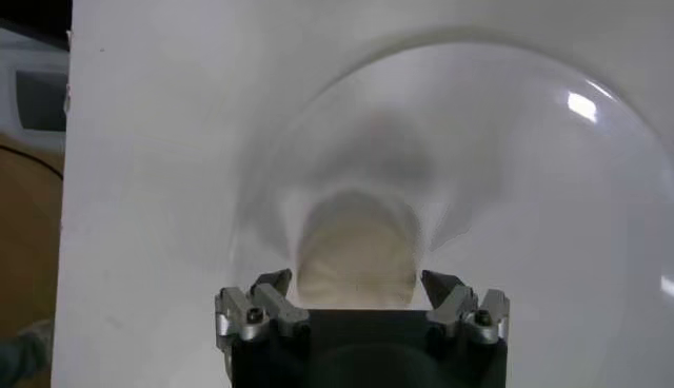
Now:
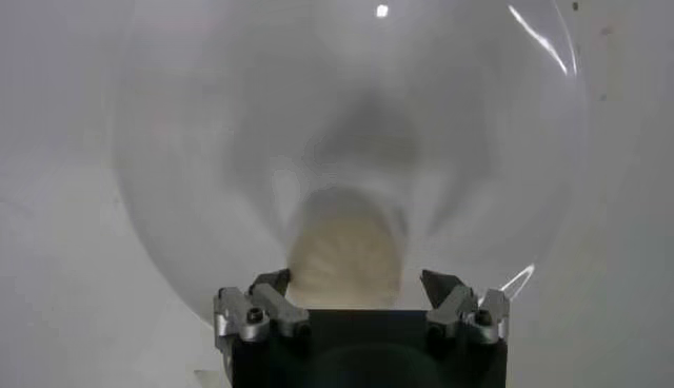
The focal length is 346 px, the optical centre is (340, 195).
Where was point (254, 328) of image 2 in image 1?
on the gripper
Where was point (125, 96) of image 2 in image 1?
[245, 242]
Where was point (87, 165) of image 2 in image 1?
[201, 296]
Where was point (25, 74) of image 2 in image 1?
[155, 215]
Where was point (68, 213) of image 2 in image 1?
[181, 341]
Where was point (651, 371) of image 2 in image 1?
out of view
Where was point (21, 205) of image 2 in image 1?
[141, 332]
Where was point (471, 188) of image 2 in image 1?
[573, 324]
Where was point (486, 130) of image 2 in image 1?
[588, 266]
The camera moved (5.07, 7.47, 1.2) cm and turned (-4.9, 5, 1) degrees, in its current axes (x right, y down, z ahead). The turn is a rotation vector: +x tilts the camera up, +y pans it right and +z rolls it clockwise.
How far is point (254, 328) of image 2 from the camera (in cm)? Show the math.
Match in image 1: it moves with the camera, so can't triangulate
Estimated depth ≈ 13.9 cm
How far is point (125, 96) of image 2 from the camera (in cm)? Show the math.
Match in image 1: (245, 242)
Lens distortion: small
Corrected for the turn = (245, 242) rotated by (4.9, -5, -1) degrees = (213, 215)
Parallax in y = 215 − 96 = 119 px
Pixels from centre = 215 − 195 = 20 px
Depth = (focal length × move down − pixels from centre × move ahead) ÷ parallax = (346 × 7.47 − 20 × 1.2) ÷ 119 = (2584.62 − 24) ÷ 119 = 2560.62 ÷ 119 = 21.5 cm
